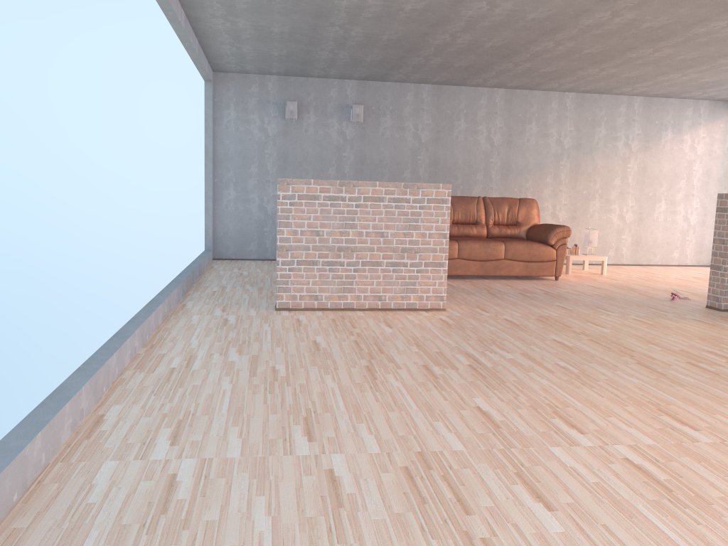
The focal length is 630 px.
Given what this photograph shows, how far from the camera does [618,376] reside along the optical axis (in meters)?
3.49

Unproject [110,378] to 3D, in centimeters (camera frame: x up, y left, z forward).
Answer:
(-51, 123, 305)

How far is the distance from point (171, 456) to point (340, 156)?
675 centimetres

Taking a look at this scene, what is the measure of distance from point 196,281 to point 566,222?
215 inches

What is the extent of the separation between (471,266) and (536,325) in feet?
8.31

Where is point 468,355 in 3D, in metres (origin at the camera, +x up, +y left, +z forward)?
(-0.50, -0.64, 3.85)

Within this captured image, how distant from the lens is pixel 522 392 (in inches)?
124

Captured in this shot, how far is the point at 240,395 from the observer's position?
117 inches

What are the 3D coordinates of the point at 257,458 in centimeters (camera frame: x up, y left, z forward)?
(-67, 38, 228)

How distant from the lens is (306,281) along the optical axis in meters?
5.10

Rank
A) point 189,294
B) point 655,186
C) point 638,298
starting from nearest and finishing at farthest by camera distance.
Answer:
point 189,294
point 638,298
point 655,186

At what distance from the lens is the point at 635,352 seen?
403 cm

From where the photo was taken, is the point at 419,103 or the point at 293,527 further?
the point at 419,103

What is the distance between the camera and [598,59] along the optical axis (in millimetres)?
6810

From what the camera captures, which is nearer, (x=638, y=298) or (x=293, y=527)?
(x=293, y=527)

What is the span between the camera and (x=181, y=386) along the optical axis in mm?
3078

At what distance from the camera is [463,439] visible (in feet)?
8.25

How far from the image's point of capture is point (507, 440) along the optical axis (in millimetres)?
2522

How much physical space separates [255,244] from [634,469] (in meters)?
6.87

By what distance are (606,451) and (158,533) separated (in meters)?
1.66

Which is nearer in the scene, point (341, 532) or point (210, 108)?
point (341, 532)

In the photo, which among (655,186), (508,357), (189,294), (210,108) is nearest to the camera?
(508,357)

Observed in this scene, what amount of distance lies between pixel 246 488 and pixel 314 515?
286 millimetres
